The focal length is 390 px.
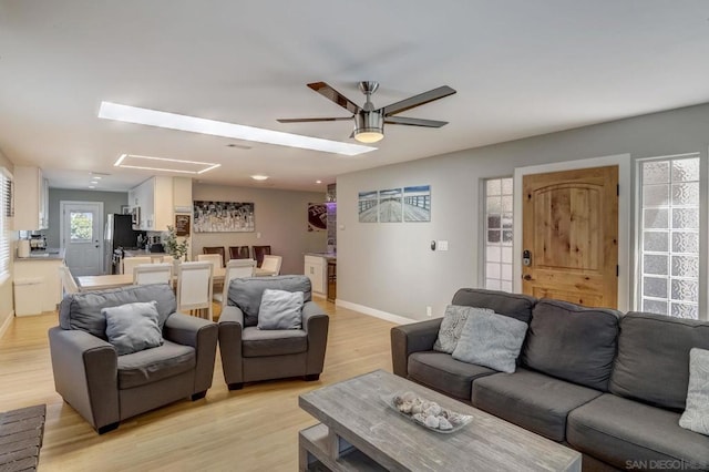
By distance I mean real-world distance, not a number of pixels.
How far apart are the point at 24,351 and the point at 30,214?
289 centimetres

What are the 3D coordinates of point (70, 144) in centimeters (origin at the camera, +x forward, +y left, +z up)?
(448, 323, 104)

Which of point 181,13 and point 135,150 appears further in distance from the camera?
point 135,150

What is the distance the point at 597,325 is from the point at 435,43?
201 centimetres

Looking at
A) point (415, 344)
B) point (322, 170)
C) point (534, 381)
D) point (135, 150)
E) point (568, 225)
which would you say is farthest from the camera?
point (322, 170)

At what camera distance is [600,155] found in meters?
3.59

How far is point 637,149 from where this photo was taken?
337cm

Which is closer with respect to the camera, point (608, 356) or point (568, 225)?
point (608, 356)

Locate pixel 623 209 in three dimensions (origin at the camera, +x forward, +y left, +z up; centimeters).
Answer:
(343, -233, 23)

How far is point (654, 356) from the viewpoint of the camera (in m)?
2.27

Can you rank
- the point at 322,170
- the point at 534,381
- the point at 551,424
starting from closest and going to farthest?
the point at 551,424
the point at 534,381
the point at 322,170

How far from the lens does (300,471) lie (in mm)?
2102

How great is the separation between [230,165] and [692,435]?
5.79 m

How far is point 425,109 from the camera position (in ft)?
10.3

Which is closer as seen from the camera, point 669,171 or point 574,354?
point 574,354

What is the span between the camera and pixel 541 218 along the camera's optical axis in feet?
13.2

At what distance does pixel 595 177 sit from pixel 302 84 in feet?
9.09

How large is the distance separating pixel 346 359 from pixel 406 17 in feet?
11.0

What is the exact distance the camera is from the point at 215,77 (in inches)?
99.1

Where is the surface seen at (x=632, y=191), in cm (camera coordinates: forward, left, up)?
(340, -239, 39)

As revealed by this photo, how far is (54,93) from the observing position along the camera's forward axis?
2.78 m

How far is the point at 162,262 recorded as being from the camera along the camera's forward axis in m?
6.24

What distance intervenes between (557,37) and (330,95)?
3.97ft
